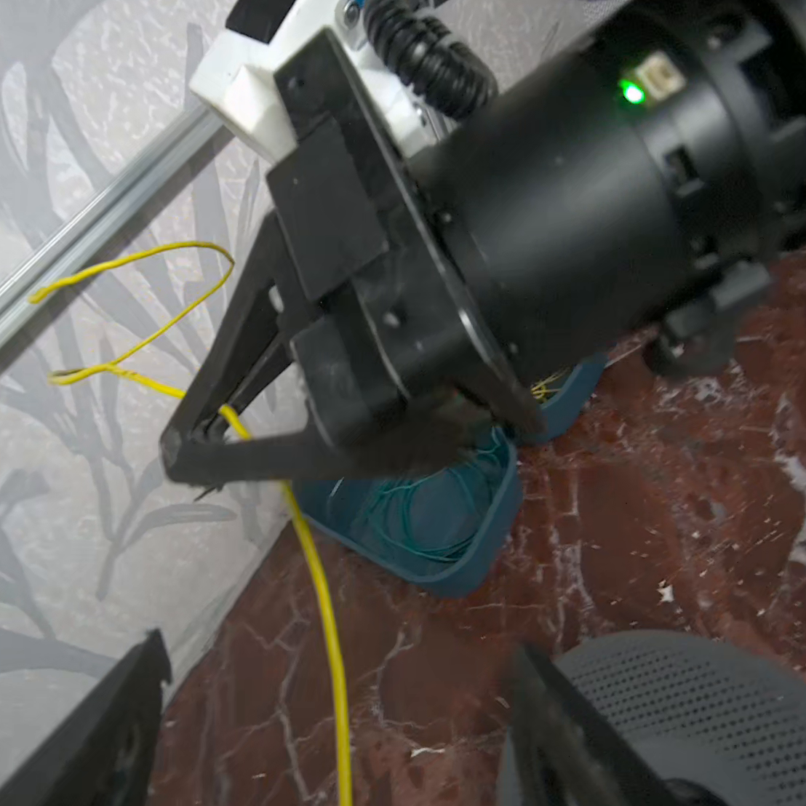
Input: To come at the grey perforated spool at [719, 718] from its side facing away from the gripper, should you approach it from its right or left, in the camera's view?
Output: right
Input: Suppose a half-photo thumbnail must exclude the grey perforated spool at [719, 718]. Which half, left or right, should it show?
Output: left
